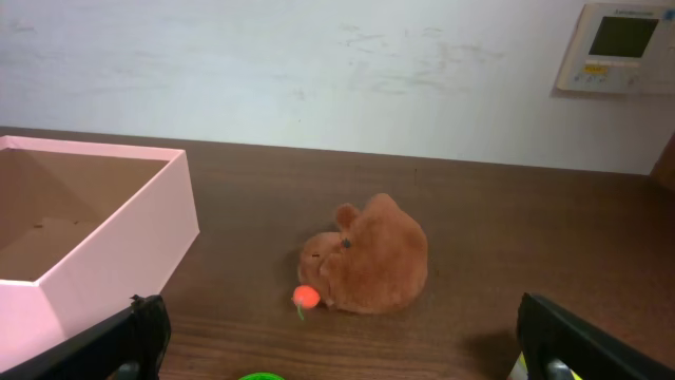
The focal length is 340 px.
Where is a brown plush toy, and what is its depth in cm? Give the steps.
Position in the image: (362, 265)
Edges: (328, 306), (409, 216)
Size in pixels = √((409 - 328)² + (306 - 216)²) = 121 px
Actual size ≈ 10.2 cm
Distance from the camera = focal length × actual size / size in pixels = 340 × 10.2 / 121 = 28.7 cm
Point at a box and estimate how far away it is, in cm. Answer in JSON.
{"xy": [120, 257], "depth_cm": 25.1}
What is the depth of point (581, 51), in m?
0.517
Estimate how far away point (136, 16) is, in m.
0.540
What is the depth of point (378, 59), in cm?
55.5
